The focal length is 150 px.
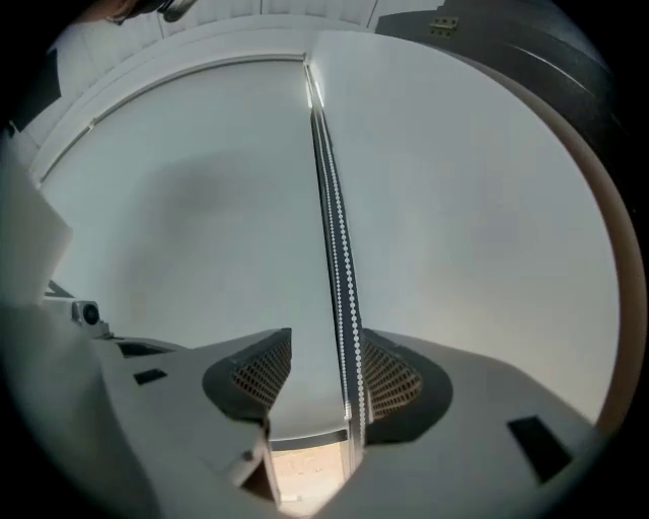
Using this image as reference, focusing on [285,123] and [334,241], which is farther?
[285,123]

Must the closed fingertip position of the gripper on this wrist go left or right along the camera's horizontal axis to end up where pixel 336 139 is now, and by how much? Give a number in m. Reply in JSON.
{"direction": "right", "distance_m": 0.034}

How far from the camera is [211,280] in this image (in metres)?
0.214

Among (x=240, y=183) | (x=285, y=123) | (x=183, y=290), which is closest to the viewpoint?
(x=183, y=290)

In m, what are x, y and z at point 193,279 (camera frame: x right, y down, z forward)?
(-0.217, 0.037, 0.207)

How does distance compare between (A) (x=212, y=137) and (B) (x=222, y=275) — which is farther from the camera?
(A) (x=212, y=137)

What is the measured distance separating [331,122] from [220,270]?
0.417 m

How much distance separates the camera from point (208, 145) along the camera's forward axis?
279 millimetres

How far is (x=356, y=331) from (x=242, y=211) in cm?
27.8

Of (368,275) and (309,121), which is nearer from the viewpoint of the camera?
(368,275)

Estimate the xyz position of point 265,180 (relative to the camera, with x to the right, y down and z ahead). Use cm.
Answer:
(-11.8, -15.3, 27.7)

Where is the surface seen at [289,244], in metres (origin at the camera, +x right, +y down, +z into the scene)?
(-0.058, -0.021, 0.254)

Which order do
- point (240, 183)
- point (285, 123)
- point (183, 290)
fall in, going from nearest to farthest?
point (183, 290) < point (240, 183) < point (285, 123)

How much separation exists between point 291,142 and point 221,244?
28.7cm

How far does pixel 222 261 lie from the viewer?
0.741 feet

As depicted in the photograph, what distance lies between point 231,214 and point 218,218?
26 millimetres

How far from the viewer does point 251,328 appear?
20.8 centimetres

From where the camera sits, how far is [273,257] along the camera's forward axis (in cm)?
24.4

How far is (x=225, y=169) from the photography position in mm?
268

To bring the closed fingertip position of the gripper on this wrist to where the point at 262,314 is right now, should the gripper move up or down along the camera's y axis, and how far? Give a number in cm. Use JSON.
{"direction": "down", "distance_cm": 3.5}

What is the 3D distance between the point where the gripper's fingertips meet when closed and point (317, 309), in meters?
0.132

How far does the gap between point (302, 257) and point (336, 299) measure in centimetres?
8.7

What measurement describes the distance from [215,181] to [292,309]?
296 millimetres

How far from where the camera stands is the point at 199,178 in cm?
25.4

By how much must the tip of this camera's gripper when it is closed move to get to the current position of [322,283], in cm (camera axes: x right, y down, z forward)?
(0.5, -1.0, 14.0)

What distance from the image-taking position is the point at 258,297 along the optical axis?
224 millimetres

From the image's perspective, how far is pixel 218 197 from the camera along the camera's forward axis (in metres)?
0.251
